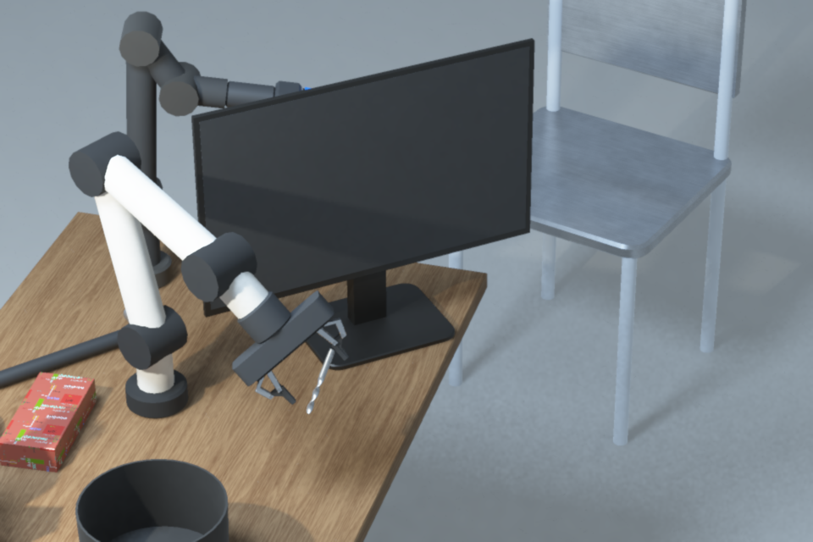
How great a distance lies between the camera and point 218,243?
3.165 meters

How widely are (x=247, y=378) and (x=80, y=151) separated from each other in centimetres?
40.9

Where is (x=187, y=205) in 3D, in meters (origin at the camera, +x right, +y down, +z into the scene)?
(-0.502, -0.151, 5.430)

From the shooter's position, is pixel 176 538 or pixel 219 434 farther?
pixel 219 434

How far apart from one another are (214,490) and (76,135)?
2.680 m

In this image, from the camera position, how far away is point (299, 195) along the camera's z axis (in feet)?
11.382

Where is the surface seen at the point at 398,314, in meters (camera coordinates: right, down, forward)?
(-0.012, 0.068, 3.674)

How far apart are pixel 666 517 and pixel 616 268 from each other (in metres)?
0.873

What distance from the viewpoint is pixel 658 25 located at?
15.130ft

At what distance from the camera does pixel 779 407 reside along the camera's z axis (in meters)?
4.744

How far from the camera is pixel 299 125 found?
3.409m

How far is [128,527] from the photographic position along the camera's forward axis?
3.229 metres

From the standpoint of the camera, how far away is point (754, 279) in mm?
5146

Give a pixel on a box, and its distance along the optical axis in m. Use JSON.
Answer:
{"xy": [47, 422], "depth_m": 3.386}

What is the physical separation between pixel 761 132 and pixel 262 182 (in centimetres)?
251.8

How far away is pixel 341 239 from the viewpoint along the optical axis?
354.3cm

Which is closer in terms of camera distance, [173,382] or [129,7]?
[173,382]

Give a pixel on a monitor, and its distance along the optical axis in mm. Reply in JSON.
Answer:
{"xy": [373, 186], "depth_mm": 3521}

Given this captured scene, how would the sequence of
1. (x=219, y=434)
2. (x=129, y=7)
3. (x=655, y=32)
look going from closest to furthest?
(x=219, y=434) < (x=655, y=32) < (x=129, y=7)
